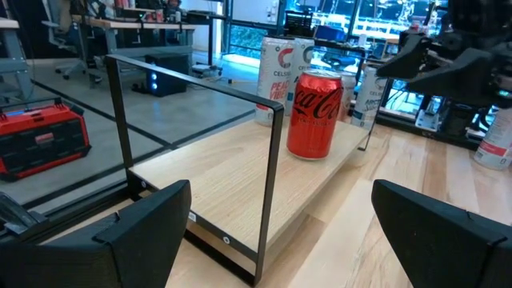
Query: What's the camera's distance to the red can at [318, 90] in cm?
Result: 35.2 centimetres.
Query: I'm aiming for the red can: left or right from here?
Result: Right.
